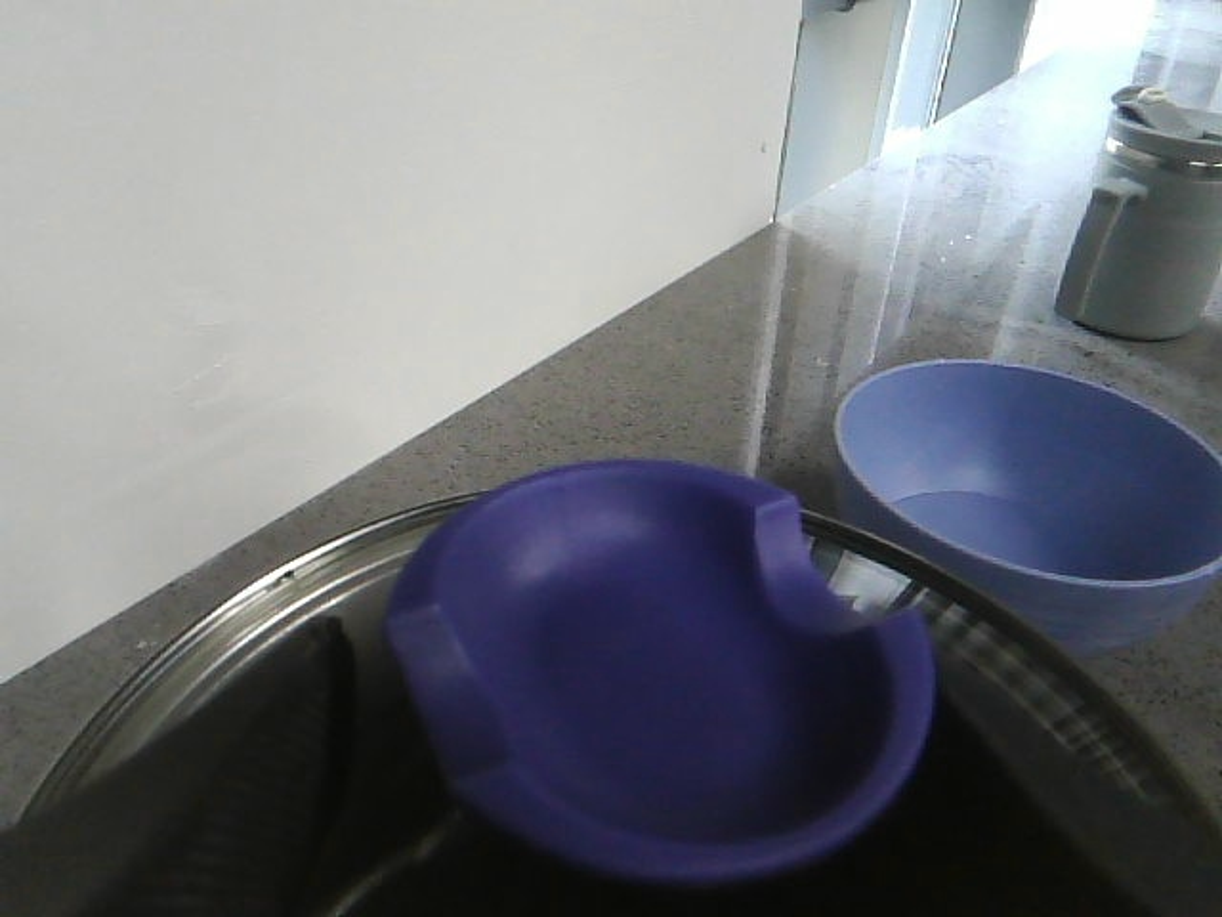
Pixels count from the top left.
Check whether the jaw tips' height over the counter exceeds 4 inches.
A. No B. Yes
B
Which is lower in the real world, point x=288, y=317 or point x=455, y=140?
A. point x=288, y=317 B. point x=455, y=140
A
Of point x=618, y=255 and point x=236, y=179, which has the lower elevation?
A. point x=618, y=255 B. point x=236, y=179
A
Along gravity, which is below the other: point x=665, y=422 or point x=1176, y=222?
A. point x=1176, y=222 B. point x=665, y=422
B
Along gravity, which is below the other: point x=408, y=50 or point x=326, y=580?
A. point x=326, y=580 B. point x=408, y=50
A
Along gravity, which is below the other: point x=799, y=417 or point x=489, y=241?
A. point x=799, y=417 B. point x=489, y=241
A
